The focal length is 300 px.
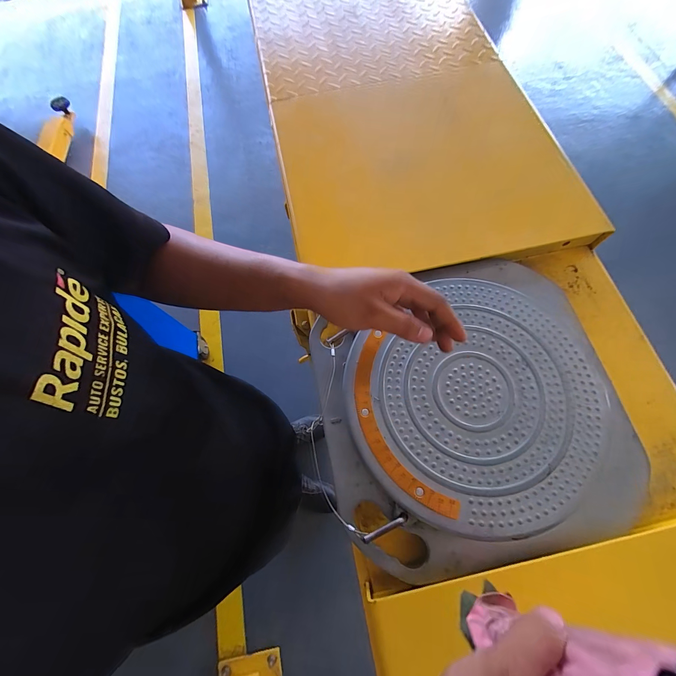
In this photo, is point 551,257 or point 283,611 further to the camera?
point 283,611

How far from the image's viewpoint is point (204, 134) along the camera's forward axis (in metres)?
2.117

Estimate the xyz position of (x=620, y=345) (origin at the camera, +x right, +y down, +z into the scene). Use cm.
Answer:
(42.7, 1.1, 45.9)

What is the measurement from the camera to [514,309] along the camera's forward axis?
43.3 cm

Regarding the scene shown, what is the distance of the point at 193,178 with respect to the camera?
6.565 feet

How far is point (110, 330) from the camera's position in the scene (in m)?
0.217

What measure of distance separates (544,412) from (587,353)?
0.108 meters

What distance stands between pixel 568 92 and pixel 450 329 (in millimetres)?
2595

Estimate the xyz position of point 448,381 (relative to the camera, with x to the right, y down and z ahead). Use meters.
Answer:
(0.146, 0.058, 0.401)

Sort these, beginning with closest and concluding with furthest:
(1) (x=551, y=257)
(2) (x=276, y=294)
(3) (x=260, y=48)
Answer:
1. (2) (x=276, y=294)
2. (1) (x=551, y=257)
3. (3) (x=260, y=48)

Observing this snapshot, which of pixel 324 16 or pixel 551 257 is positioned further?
pixel 324 16

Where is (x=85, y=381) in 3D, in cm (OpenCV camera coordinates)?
(-15.8, 2.7, 19.0)

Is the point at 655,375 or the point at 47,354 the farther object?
the point at 655,375

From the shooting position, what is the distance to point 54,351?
178 millimetres

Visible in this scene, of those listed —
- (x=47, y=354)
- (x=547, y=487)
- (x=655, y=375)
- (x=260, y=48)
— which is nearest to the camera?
(x=47, y=354)

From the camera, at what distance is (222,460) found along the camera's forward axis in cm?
39.1

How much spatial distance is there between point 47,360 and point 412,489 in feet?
1.171

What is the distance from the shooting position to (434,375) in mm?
406

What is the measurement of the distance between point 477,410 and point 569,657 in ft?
0.752

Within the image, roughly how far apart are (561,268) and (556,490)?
35.5 cm

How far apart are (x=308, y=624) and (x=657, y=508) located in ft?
4.305

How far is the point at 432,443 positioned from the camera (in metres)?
0.377

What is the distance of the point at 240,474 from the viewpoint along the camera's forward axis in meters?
0.408
